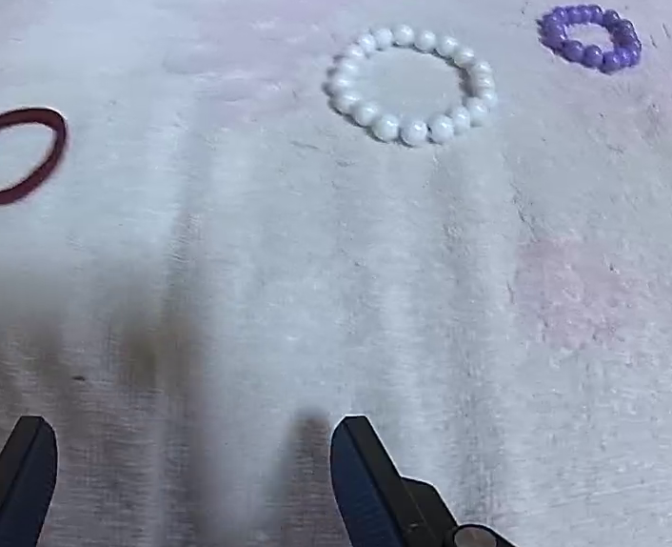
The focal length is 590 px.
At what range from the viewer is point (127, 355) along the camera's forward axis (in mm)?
143

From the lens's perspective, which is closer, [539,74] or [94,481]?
[94,481]

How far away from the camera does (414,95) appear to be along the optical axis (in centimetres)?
20.9

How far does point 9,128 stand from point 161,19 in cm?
8.7

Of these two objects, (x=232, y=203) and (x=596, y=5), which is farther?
(x=596, y=5)

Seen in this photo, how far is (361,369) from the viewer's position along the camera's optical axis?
145 millimetres

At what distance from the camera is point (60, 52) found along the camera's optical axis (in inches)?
8.91

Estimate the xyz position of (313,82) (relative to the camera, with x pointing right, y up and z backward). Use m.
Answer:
(-0.006, 0.071, -0.212)

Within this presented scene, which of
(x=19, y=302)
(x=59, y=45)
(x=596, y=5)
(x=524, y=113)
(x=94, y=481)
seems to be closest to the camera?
(x=94, y=481)

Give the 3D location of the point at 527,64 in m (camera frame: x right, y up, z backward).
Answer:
(0.085, 0.086, -0.228)

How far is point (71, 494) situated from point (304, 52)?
182mm

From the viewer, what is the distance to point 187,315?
0.151 metres

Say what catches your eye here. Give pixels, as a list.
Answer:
- purple bead bracelet [590,39]
- white bead bracelet [413,85]
- dark red band [9,152]

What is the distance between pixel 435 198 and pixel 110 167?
108 mm

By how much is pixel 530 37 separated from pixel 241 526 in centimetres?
23.0

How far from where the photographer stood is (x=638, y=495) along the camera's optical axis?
0.128m

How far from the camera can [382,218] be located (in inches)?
6.87

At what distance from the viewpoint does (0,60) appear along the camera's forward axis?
0.737ft
